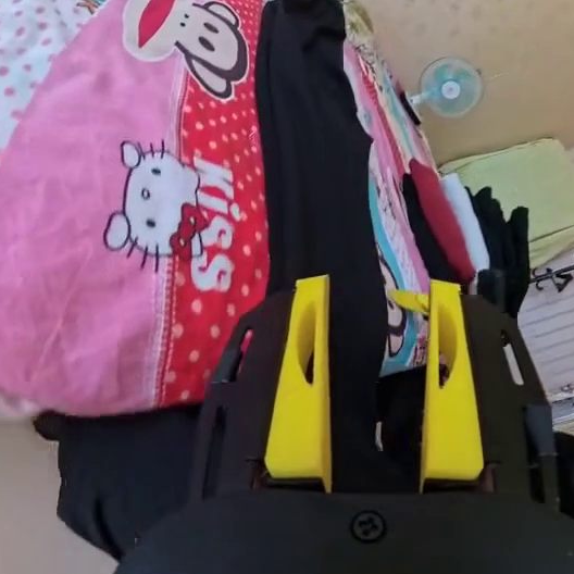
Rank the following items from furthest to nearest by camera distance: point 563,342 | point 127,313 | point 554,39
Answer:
1. point 563,342
2. point 554,39
3. point 127,313

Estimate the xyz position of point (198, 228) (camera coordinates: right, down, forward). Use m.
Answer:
(-0.071, -0.045, 0.243)

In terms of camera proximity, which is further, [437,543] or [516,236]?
[516,236]

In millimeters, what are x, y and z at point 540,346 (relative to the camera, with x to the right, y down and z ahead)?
(2220, 552, 2049)

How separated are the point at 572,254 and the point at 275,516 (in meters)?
3.25

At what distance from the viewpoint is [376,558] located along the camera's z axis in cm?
3.9

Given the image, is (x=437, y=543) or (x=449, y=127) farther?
(x=449, y=127)

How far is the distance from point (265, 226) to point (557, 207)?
9.384 ft

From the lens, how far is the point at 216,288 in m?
0.25

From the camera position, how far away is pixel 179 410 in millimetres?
266

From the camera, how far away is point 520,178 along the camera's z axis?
6.718 ft

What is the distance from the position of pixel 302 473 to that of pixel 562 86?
9.479 ft

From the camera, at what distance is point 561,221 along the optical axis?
185.2cm

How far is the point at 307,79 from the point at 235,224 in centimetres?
34.4

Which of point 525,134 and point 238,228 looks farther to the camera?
point 525,134

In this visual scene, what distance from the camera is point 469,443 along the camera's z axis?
2.24 inches

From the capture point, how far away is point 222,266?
0.833 feet

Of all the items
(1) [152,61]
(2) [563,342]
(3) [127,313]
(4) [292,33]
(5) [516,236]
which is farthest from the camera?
(2) [563,342]

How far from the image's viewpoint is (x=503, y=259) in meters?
0.72

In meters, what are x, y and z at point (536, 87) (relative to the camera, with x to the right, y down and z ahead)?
(1.732, -1.566, 1.468)

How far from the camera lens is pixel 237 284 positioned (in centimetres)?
26.3

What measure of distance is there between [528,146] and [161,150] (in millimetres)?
3150

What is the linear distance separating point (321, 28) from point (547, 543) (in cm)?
76.3
